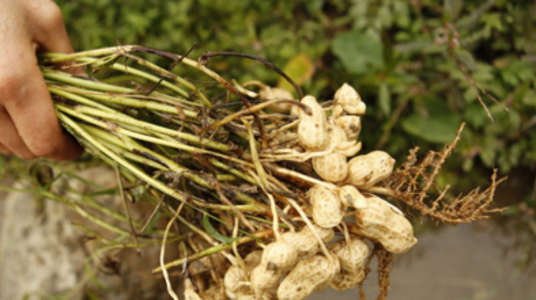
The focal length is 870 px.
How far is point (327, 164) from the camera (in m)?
0.449
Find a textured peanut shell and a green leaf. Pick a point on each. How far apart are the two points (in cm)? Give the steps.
Textured peanut shell: pixel (308, 278), depth ≈ 45.0 cm
Green leaf: pixel (433, 121), depth ≈ 67.7 cm
Gap across the image ≈ 16.1 cm
Depth gap = 67.7 − 45.0 = 22.7 cm
Total distance = √(gap across the image² + depth gap²) = √(16.1² + 22.7²) = 27.8 cm
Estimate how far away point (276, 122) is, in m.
0.495
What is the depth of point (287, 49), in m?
0.717
